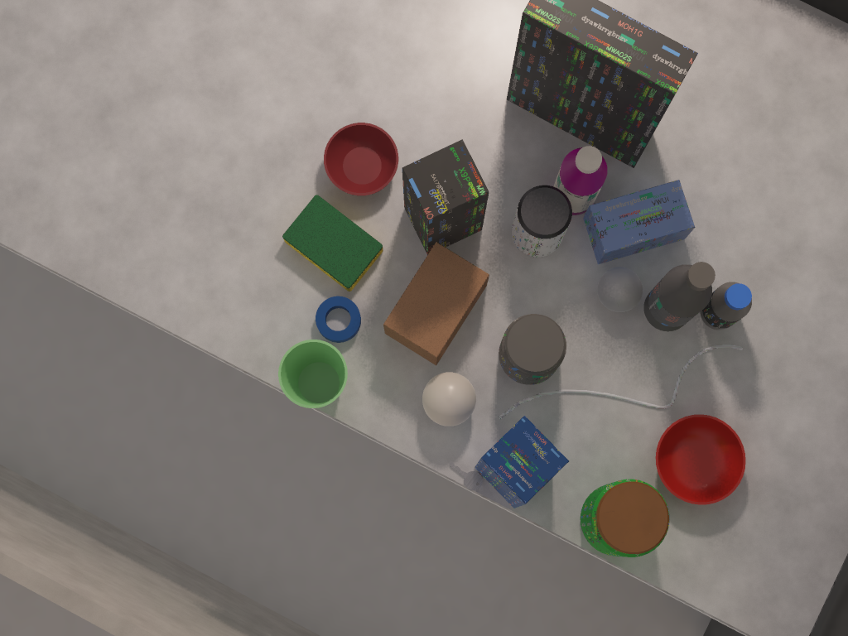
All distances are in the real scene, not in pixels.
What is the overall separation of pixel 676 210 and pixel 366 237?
1.268 feet

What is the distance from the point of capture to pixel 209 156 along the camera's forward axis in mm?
1865

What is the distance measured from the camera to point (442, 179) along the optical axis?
1.65m

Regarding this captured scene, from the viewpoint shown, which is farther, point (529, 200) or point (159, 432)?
point (159, 432)

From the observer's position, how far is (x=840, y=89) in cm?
187.8

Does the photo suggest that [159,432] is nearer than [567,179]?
No

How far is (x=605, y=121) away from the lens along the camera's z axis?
5.744 feet

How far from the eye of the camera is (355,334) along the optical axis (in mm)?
1824

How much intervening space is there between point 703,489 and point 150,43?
2.994 feet

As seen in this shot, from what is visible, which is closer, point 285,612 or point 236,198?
point 236,198

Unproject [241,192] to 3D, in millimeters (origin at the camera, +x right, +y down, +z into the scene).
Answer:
(-235, -161, 1857)

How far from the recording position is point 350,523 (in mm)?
2439

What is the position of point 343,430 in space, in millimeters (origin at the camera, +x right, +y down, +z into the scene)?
(-138, 192, 2464)

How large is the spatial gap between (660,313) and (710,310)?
70 millimetres

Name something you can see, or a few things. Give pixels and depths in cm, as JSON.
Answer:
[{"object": "box", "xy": [436, 303], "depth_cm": 175.4}]

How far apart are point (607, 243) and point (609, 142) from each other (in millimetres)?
137

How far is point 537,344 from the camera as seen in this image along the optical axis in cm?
172.2

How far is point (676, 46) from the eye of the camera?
1.56 m
